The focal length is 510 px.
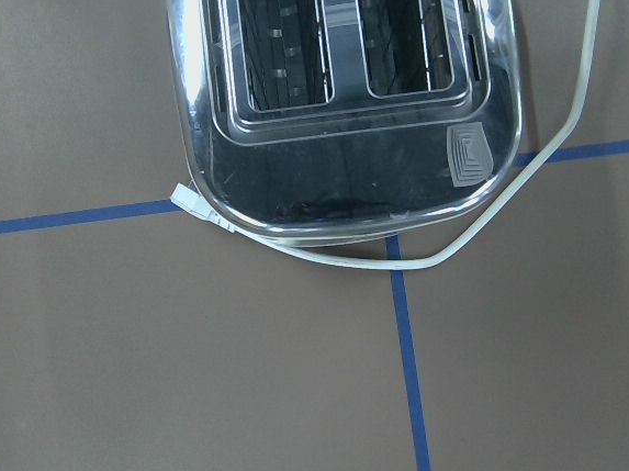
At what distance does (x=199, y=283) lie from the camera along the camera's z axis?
407mm

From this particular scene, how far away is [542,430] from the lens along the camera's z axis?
401mm

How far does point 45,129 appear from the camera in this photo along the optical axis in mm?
413

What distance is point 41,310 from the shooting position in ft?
1.330

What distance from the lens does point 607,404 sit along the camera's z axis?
1.317ft

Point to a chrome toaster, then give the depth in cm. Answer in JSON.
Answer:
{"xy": [346, 83], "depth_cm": 22.5}

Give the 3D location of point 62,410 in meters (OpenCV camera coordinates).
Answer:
(-0.201, 0.139, 0.402)

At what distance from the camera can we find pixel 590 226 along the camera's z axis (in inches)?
16.08

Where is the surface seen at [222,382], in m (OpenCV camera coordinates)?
(-0.073, 0.116, 0.403)

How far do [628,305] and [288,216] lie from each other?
1.054 ft

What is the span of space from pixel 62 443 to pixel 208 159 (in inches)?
12.04

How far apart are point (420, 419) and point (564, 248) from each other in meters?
0.176

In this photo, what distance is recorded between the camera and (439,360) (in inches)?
15.88

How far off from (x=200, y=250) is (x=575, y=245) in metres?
0.298

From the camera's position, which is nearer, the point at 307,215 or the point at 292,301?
the point at 307,215

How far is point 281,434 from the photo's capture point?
401 mm

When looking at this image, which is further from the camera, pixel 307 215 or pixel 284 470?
pixel 284 470

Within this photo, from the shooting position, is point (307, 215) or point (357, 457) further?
point (357, 457)
